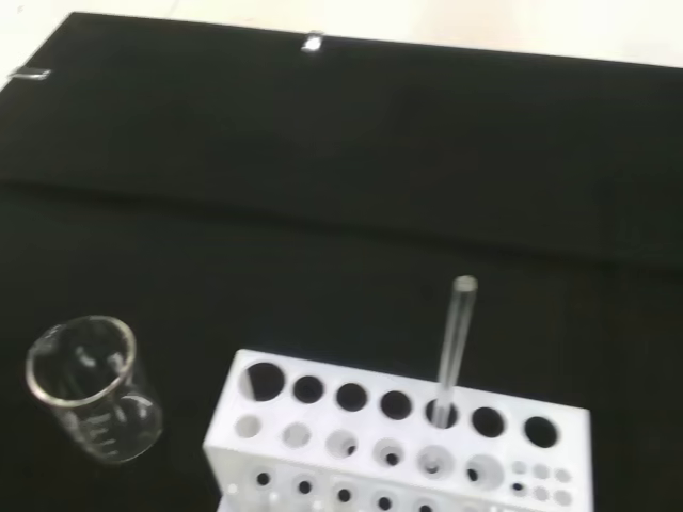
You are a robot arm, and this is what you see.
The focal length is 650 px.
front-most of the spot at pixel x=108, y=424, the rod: The rod.
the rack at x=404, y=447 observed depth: 39.2 cm.
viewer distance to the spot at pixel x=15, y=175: 68.7 cm.
